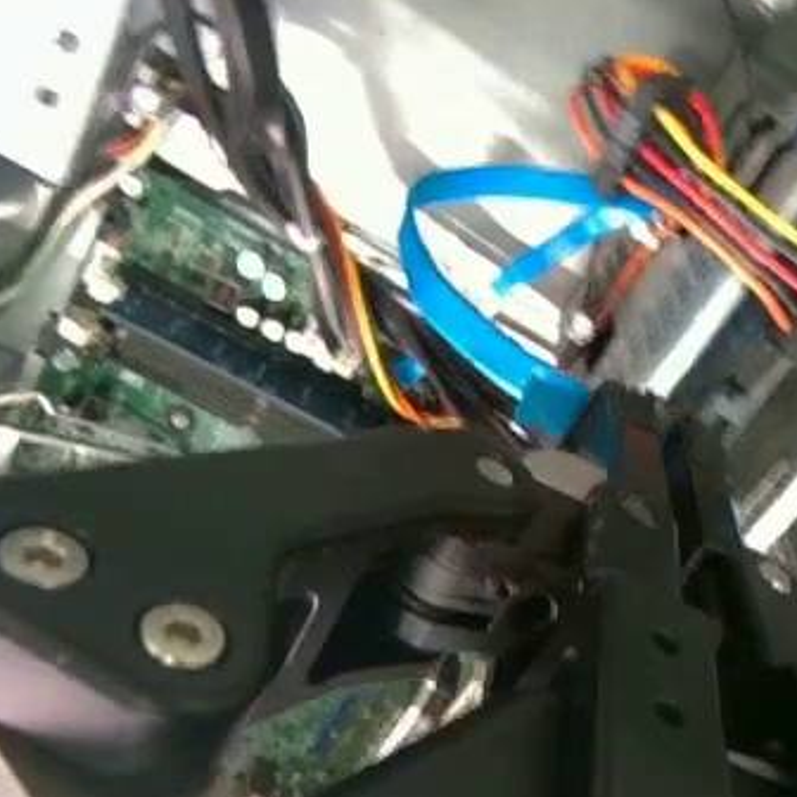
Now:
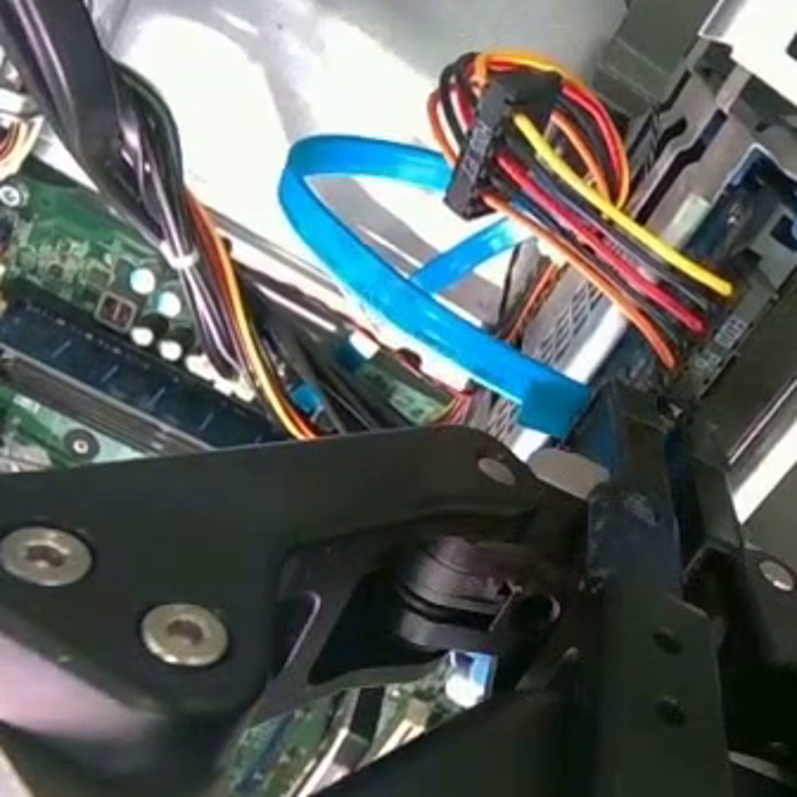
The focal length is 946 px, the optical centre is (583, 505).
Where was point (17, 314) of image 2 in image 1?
[137, 296]
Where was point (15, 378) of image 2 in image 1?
[124, 356]
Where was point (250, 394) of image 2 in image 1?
[349, 371]
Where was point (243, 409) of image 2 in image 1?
[337, 385]
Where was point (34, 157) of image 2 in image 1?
[156, 152]
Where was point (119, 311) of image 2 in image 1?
[226, 294]
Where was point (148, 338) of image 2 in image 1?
[253, 318]
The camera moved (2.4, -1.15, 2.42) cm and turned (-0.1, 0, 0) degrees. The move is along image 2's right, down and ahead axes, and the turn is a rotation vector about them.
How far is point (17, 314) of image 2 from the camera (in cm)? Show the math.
In image 1: (137, 296)
Lens distortion: small
Corrected for the turn = (137, 296) rotated by (0.1, 0, 0) degrees = (137, 294)
Parallax in x = 137 - 17 = 120 px
Pixels from centre = 137 - 583 = -446 px
Depth = (focal length * move right - pixels from centre * move ahead) / parallax = (946 * 2.4 - (-446) * 2.42) / 120 = (2270.4 - (-1079.32)) / 120 = 3349.72 / 120 = 27.9 cm
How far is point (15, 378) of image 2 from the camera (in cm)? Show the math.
In image 1: (124, 356)
Lens distortion: too large to triangulate
Depth: about 30.0 cm
